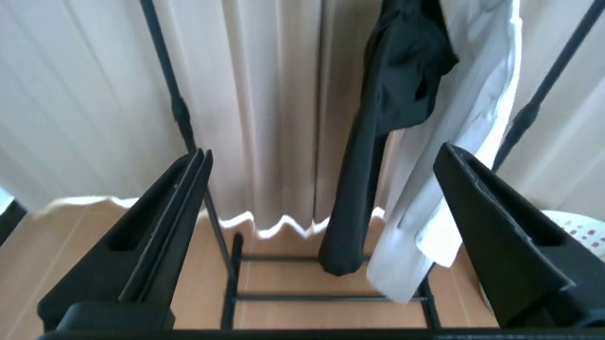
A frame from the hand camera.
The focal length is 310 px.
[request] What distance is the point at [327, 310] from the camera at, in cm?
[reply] Approximately 115.3 centimeters.
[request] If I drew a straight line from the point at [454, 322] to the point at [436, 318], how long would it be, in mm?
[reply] Roughly 73 millimeters.
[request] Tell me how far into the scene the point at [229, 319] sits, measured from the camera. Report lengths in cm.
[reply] The camera is 115.2 centimeters from the point at [229, 319].
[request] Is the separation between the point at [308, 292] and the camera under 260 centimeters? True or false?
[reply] true
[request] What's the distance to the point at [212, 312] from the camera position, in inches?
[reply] Approximately 46.9 inches.
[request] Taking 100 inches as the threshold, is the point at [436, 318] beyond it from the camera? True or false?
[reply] false
